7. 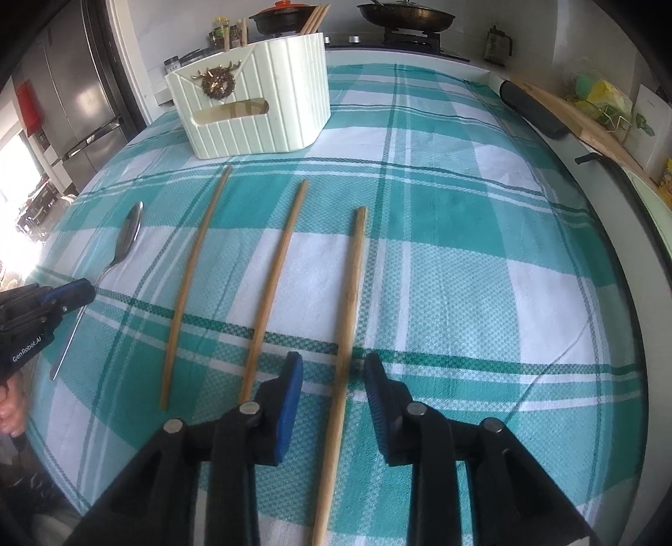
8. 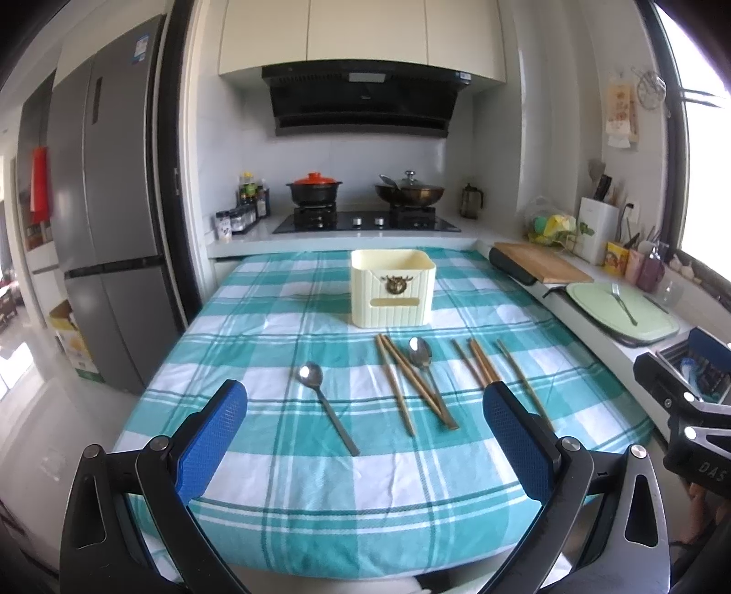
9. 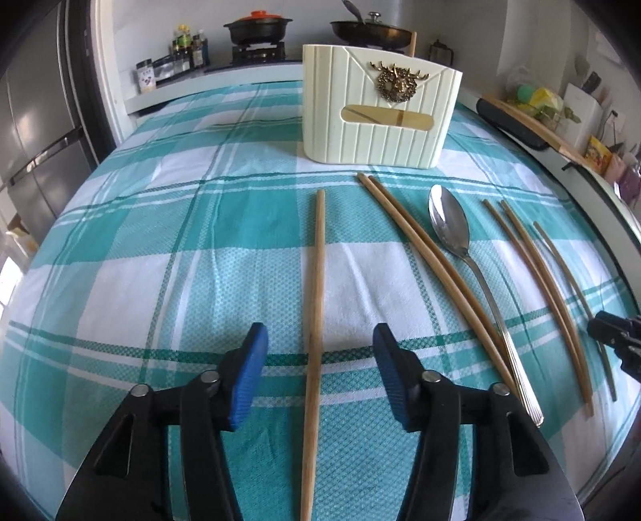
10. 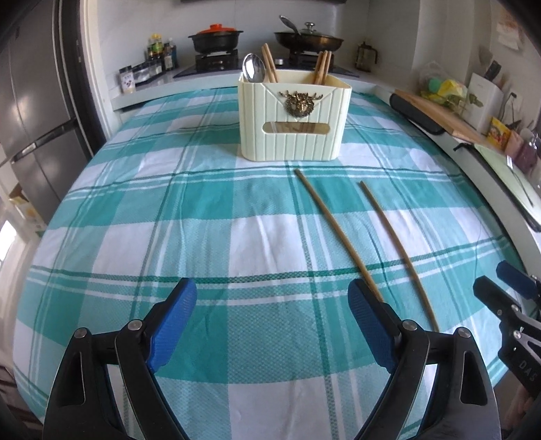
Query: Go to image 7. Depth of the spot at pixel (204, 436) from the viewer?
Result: 0.067 m
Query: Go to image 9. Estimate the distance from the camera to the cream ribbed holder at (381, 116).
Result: 0.202 m
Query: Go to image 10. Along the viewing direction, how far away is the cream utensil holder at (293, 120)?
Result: 0.273 m
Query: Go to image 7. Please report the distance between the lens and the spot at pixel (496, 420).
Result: 0.066 m
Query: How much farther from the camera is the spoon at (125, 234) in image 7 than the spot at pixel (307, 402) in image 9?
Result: 0.087 m
